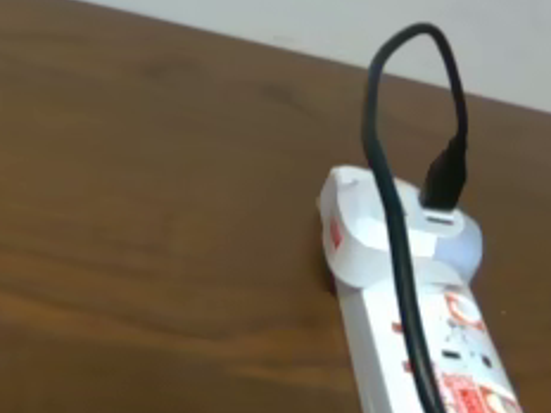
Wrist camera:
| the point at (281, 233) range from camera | 41.1cm |
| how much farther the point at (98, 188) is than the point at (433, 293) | 5.3cm |
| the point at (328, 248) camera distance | 38.0cm |
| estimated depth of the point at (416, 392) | 30.6cm |
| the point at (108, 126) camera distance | 44.9cm |
